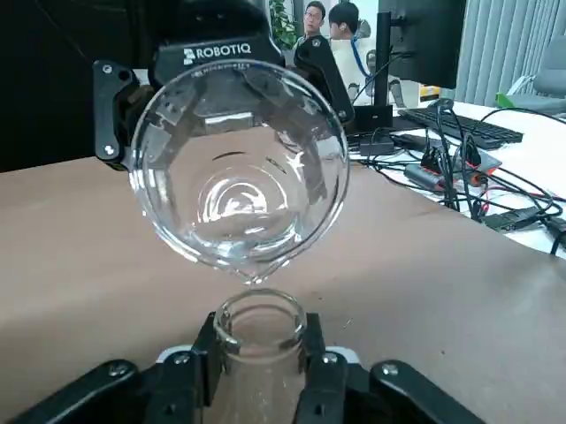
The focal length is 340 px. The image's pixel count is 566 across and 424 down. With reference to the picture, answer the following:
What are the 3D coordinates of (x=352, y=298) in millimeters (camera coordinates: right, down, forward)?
(81, 100, 404)

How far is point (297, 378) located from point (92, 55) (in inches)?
45.93

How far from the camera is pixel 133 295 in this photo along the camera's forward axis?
1.460ft

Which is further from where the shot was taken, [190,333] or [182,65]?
[190,333]

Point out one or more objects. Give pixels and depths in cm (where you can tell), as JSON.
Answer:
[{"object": "conical flask", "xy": [257, 389], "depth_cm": 13.8}, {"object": "smooth brown table", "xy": [461, 319], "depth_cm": 36.0}, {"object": "beaker", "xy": [322, 207]}]

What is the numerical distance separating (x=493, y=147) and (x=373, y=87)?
17.88 inches

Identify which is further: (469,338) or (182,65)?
(469,338)

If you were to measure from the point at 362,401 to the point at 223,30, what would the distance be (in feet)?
0.696

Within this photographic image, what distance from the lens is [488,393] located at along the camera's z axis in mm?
285

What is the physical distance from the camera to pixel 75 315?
16.44 inches

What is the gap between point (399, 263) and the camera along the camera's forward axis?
456 millimetres

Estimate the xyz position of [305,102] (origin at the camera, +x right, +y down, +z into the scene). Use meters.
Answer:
(0.011, -0.059, 0.180)

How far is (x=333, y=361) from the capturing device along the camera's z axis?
10.9cm

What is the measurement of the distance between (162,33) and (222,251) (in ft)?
0.456

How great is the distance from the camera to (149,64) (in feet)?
0.664

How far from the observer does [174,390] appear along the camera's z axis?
0.285 feet

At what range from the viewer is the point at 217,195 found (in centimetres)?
18.1

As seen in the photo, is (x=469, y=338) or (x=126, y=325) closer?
(x=469, y=338)
